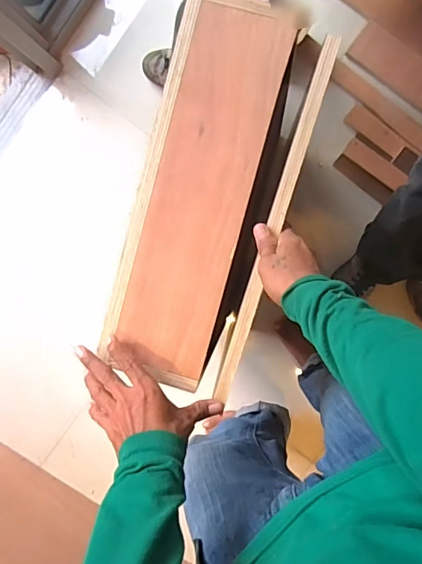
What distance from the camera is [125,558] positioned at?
367mm

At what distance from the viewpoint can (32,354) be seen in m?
1.36

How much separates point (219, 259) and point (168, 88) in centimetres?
22.2

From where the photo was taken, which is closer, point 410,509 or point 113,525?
point 410,509

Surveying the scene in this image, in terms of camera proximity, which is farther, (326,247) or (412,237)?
(326,247)

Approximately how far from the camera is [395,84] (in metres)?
1.10

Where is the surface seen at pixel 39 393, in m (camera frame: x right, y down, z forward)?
(-0.501, 0.325, 1.347)

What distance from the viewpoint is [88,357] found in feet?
1.90

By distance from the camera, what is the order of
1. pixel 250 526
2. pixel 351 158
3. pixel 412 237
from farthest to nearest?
1. pixel 351 158
2. pixel 412 237
3. pixel 250 526

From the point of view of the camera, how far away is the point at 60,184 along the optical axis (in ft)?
4.25

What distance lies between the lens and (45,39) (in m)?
1.14

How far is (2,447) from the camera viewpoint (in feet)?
4.22

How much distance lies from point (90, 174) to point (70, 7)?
0.41 metres

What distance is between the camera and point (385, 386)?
368mm

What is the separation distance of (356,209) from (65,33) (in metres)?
0.86

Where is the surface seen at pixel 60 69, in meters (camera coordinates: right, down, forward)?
(-0.387, -0.548, 1.193)

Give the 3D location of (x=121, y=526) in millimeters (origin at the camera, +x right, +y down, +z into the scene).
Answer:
(-78, 214, 401)

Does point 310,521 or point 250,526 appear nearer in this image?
point 310,521

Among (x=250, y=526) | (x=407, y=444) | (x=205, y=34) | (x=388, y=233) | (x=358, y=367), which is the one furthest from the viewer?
(x=388, y=233)

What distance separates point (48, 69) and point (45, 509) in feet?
3.62

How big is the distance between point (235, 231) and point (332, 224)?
691mm

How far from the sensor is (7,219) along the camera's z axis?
130.7 cm

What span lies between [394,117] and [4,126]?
1015 mm
